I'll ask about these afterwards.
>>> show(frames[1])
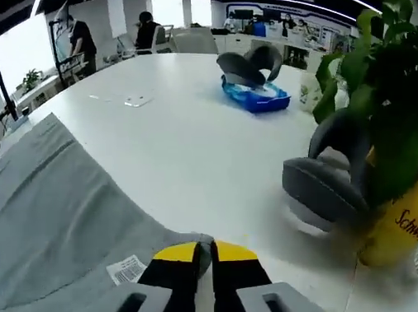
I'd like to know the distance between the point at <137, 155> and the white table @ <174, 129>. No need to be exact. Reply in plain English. About 8 centimeters apart.
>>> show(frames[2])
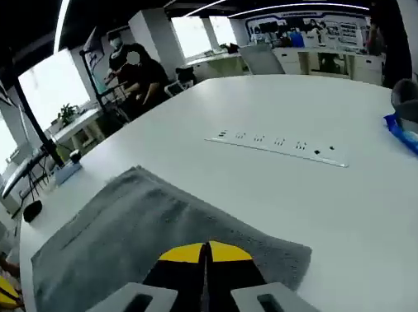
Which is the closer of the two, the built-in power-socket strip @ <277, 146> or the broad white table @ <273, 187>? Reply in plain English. The closer one is the broad white table.
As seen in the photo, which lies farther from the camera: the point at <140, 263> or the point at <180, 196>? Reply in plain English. The point at <180, 196>, it's more distant.
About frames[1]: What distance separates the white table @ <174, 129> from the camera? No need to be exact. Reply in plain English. It's roughly 29 centimeters from the lens.
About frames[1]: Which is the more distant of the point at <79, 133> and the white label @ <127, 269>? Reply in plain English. I think the point at <79, 133>.
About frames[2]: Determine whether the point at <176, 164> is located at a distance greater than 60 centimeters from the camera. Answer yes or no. no
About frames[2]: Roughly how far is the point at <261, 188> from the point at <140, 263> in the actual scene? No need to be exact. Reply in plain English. Roughly 19 centimeters.
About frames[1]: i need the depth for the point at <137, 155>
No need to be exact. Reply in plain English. Looks like 24 centimeters.
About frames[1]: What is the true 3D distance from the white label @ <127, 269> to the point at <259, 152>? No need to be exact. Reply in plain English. They're about 22 centimeters apart.
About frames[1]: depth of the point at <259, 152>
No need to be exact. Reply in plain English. Its depth is about 24 centimeters.
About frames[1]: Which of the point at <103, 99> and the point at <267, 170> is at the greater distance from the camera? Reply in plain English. The point at <103, 99> is the farther one.
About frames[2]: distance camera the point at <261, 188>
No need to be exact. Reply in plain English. About 24 centimeters from the camera.
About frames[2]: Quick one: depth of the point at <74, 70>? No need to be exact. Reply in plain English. About 297 centimeters from the camera.
